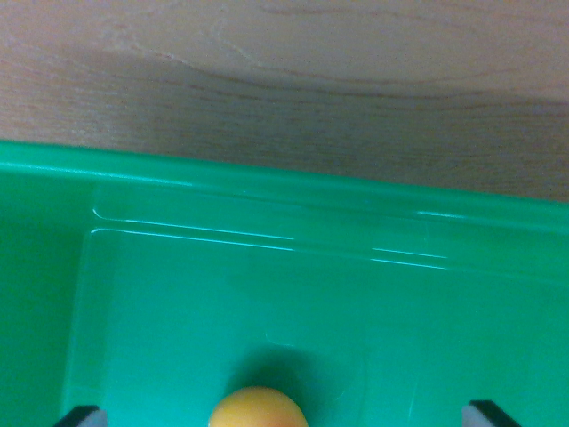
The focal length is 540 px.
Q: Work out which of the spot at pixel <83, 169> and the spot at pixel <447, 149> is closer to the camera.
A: spot at pixel <83, 169>
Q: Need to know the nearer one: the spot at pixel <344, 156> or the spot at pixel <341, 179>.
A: spot at pixel <341, 179>
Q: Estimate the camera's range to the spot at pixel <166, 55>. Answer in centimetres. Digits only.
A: 33.8
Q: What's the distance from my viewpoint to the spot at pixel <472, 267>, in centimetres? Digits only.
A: 32.5
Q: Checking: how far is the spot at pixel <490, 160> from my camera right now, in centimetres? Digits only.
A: 33.3
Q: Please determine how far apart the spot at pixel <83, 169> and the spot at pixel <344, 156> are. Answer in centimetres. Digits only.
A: 17.3
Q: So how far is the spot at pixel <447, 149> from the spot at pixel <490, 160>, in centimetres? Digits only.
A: 2.7
